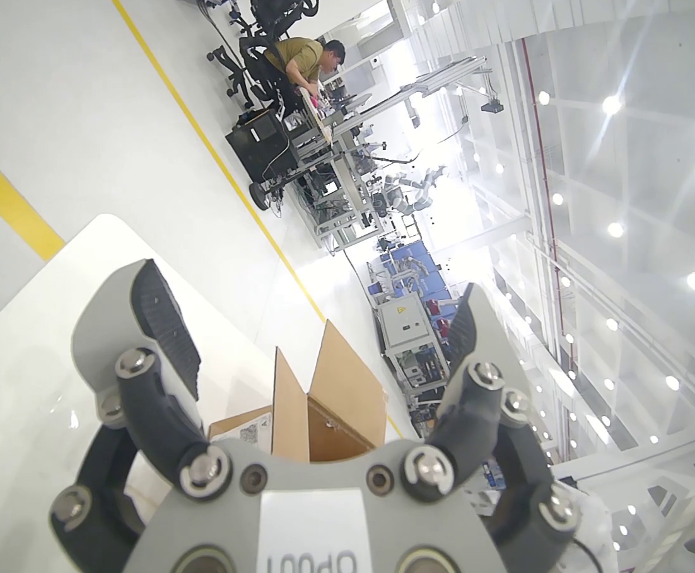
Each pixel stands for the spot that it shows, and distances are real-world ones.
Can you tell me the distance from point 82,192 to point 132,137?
511 mm

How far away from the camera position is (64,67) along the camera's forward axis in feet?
3.409

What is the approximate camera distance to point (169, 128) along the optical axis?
5.406 ft

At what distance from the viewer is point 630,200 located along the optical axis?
3.653 m

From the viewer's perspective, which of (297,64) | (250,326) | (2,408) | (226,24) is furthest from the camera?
(226,24)

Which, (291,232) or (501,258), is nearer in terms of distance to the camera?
(291,232)

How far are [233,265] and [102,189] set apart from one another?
0.827m

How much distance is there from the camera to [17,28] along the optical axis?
0.848m

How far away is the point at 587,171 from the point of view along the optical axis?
4.079 m

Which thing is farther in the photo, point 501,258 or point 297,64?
point 501,258

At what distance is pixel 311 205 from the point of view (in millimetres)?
4194

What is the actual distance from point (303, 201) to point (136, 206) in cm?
286.6

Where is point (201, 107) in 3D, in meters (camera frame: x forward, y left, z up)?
(2.135, 1.117, 1.374)

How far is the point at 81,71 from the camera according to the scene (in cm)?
111.9

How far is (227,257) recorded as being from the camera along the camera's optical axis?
5.849 ft

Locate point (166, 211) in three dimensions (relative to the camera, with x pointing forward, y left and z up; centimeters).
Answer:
(140.9, 89.8, 37.1)

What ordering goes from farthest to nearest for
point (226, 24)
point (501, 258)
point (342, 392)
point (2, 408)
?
point (501, 258), point (226, 24), point (342, 392), point (2, 408)

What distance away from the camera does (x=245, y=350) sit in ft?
1.927

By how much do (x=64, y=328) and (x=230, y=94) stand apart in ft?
10.704

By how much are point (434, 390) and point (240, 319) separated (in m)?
4.484

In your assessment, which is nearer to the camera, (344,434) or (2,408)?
(2,408)

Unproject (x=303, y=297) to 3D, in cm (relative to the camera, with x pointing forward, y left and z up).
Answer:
(277.7, 40.4, -9.7)

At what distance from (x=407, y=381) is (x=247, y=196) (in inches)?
164.08
